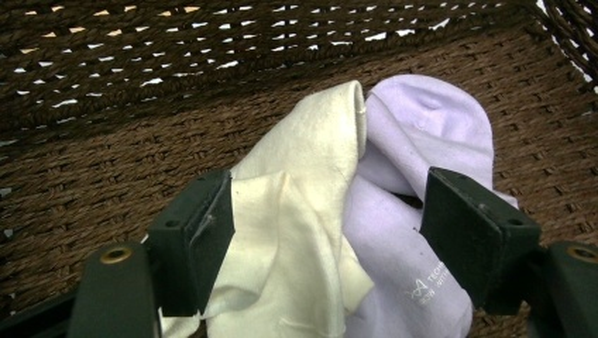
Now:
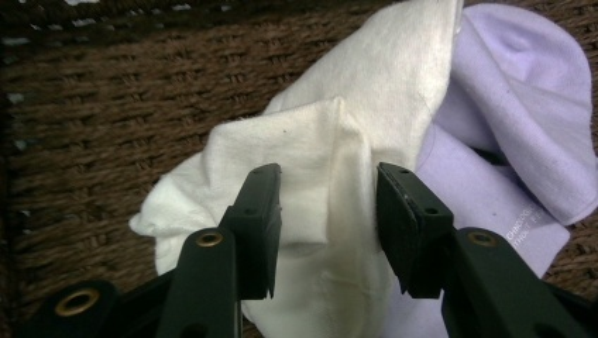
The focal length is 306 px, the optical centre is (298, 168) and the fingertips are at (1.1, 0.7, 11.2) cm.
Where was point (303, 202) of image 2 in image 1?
[254, 255]
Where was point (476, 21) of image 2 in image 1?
[393, 90]
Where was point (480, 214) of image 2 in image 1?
[409, 255]
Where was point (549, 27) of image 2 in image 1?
[451, 90]
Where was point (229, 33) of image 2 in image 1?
[190, 117]
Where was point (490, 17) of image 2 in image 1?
[405, 85]
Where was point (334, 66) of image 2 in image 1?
[273, 145]
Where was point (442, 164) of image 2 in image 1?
[372, 214]
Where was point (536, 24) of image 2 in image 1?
[441, 89]
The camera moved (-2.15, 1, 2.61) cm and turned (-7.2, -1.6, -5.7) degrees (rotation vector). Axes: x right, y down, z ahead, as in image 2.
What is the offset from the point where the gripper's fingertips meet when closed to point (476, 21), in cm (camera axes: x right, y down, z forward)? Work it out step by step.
In image 1: (393, 90)
Lens distortion: small
Without the rotation = (393, 90) rotated by (7.2, 1.6, 5.7) degrees = (416, 57)
Shift in x = 416 - 476 = -60 px
Pixels from centre = 416 - 298 = 118 px
Depth = (focal length × move right - pixels from centre × move ahead) / shift = (306 × (-2.15) - 118 × 2.61) / (-60) = (-657.9 - 307.98) / (-60) = -965.88 / (-60) = 16.1 cm
Right of the camera = (x - centre x) × depth / focal length = (476 - 298) × 16.1 / 306 = 9.4 cm
Down from the camera = (y - centre y) × depth / focal length = (21 - 168) × 16.1 / 306 = -7.7 cm
Offset = (right, down, depth) - fingertips = (9.4, -7.7, 16.1) - (1.1, 0.7, 11.2) = (8.3, -8.4, 4.9) cm
Between the fingers? no
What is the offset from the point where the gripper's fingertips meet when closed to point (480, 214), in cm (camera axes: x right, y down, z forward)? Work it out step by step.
In image 1: (409, 255)
Lens distortion: small
Without the rotation = (409, 255) rotated by (7.2, 1.6, 5.7) degrees = (408, 226)
Shift in x = 408 - 480 = -72 px
Pixels from centre = 408 - 298 = 110 px
Depth = (focal length × move right - pixels from centre × move ahead) / shift = (306 × (-2.15) - 110 × 2.61) / (-72) = (-657.9 - 287.1) / (-72) = -945 / (-72) = 13.1 cm
Right of the camera = (x - centre x) × depth / focal length = (480 - 298) × 13.1 / 306 = 7.8 cm
Down from the camera = (y - centre y) × depth / focal length = (214 - 168) × 13.1 / 306 = 2.0 cm
Offset = (right, down, depth) - fingertips = (7.8, 2.0, 13.1) - (1.1, 0.7, 11.2) = (6.7, 1.3, 1.9) cm
Between the fingers? no
